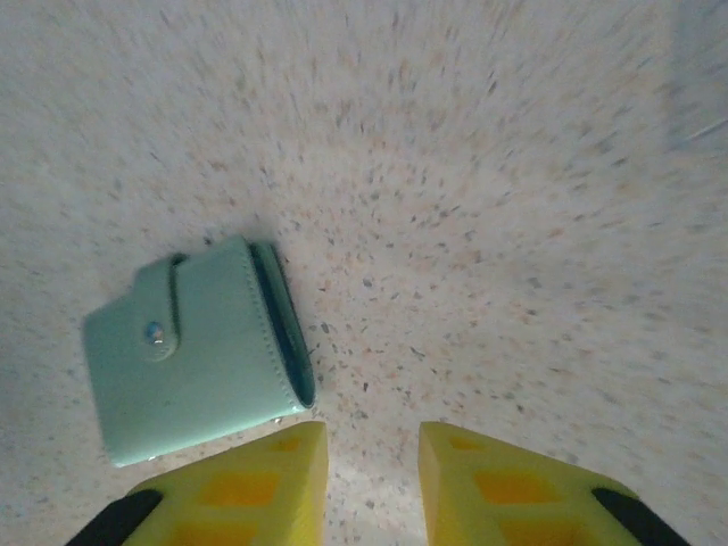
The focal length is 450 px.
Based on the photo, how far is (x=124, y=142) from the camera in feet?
0.74

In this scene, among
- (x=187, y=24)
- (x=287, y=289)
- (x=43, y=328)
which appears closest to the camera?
(x=287, y=289)

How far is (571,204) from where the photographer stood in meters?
0.16

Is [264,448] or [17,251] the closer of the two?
[264,448]

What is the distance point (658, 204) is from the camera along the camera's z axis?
14.7 centimetres

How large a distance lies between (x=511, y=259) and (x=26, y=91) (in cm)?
28.0

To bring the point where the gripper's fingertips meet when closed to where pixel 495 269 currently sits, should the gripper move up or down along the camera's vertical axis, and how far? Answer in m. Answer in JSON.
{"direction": "up", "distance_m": 0.038}

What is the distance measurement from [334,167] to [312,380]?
0.09 m

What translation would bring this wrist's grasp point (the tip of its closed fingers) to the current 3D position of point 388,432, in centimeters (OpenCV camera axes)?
(0.8, 2.8, 8.6)

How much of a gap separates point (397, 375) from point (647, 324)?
90mm

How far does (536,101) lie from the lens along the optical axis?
0.16 m

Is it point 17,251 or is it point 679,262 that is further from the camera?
point 17,251

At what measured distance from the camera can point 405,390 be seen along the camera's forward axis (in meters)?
0.18

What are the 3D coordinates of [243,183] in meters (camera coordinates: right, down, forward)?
(-0.055, -0.043, 0.202)

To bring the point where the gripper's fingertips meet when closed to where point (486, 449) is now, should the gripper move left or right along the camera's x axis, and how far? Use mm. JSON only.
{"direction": "right", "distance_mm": 19}

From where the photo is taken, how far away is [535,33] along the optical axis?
16.0 centimetres

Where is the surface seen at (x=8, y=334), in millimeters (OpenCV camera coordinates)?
(-208, 33, 256)

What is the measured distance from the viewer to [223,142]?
8.09 inches

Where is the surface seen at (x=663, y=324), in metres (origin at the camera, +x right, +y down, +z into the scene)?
(0.099, 0.016, 0.146)

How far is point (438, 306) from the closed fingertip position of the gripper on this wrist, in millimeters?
86

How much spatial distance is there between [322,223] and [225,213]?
0.163ft

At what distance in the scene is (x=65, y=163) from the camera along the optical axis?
0.24 meters

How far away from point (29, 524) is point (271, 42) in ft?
0.96

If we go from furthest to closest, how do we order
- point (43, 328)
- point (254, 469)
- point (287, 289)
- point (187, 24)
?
point (43, 328) > point (187, 24) > point (287, 289) > point (254, 469)

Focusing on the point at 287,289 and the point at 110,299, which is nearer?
the point at 287,289

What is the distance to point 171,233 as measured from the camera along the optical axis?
8.49 inches

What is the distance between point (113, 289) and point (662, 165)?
0.811ft
